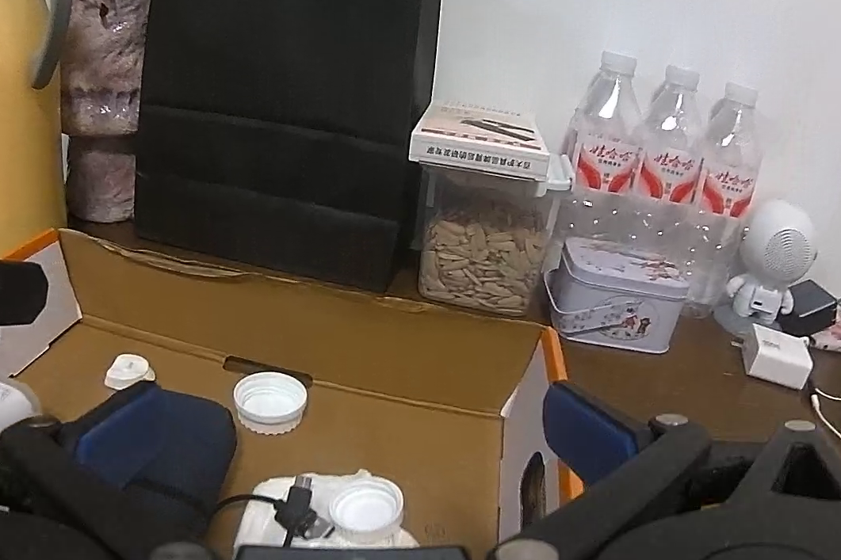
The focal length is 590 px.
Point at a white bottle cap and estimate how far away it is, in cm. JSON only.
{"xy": [268, 398], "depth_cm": 32.4}
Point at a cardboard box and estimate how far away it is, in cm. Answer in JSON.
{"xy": [422, 395], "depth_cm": 34.9}
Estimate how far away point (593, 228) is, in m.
0.500
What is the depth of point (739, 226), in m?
0.467
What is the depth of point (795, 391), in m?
0.385
